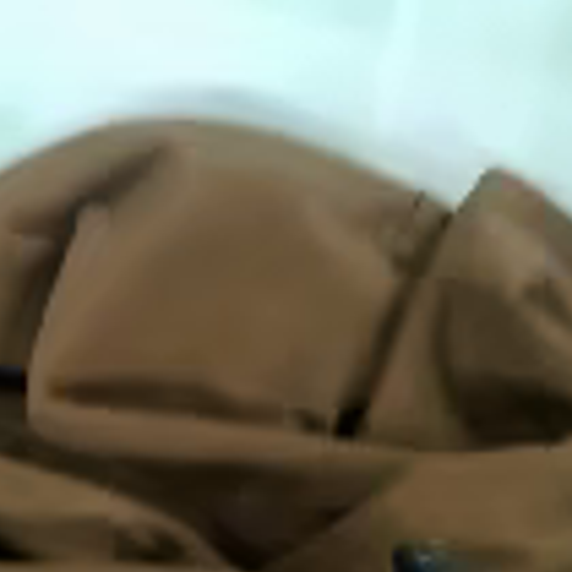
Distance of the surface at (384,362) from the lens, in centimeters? Roughly 31 centimeters from the viewpoint.
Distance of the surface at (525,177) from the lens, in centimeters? Roughly 33 centimeters from the viewpoint.
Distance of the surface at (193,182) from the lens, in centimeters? Roughly 30 centimeters from the viewpoint.
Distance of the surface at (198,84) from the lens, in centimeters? Roughly 32 centimeters from the viewpoint.
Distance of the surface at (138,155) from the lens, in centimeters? Roughly 30 centimeters from the viewpoint.
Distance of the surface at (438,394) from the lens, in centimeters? Roughly 31 centimeters from the viewpoint.
